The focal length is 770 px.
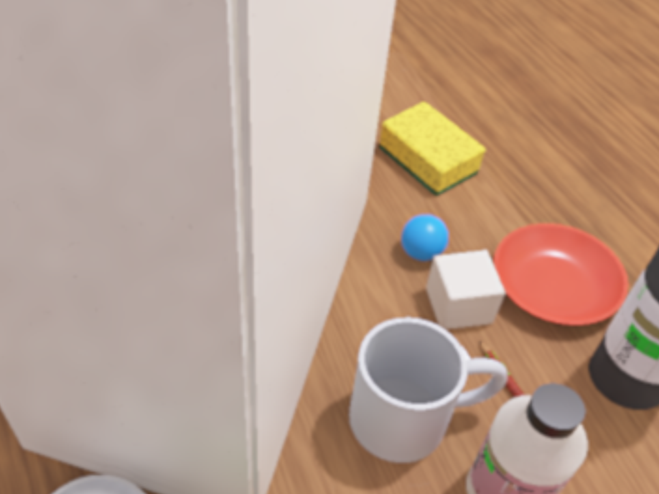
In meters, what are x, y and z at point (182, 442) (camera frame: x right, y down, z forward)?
(-0.089, 0.119, 0.456)

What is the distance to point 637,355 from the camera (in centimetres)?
56.4

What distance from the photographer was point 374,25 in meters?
0.498

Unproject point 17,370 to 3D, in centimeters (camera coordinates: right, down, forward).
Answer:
(-18.8, 7.5, 44.6)

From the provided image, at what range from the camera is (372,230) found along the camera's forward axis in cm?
71.0

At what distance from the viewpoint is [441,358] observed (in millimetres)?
561

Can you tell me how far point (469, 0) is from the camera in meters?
0.963

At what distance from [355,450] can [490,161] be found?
0.344 m

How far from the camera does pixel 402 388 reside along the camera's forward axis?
600 mm

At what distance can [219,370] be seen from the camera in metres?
0.377

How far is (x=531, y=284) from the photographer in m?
0.675

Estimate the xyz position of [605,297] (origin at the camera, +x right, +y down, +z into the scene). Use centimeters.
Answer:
(22.6, 4.2, 66.4)

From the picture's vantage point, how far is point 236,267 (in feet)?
1.019
